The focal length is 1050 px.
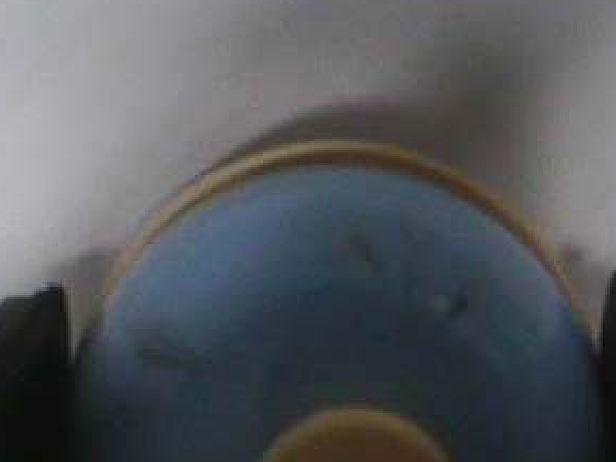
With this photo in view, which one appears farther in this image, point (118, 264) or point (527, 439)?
point (118, 264)

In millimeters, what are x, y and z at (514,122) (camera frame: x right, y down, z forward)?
(25, -13, 126)

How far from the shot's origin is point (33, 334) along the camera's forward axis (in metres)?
0.106

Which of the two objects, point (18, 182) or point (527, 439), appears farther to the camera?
point (18, 182)

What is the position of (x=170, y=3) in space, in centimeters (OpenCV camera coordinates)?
(-1.6, -2.7, 12.4)

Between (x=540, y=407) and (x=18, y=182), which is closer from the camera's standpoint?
(x=540, y=407)

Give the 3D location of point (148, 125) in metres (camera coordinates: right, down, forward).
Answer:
(-0.019, -0.013, 0.125)

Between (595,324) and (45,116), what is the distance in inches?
2.75

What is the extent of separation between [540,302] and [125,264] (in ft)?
0.147

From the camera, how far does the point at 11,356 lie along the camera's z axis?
10.1cm

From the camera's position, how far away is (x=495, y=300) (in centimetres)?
10.3

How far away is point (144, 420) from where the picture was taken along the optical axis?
10.1 centimetres

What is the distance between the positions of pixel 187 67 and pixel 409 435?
53 millimetres

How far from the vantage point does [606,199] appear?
0.127 m

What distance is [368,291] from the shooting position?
0.099 m

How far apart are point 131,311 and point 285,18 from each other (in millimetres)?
41

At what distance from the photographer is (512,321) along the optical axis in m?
0.102

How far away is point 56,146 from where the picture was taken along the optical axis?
0.409ft

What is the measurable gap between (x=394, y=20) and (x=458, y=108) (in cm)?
1.3

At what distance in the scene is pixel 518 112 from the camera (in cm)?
12.6
